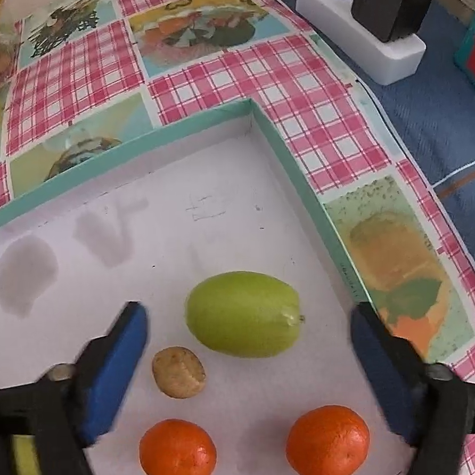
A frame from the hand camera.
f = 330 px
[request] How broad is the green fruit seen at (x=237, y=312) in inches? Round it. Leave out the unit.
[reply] 2
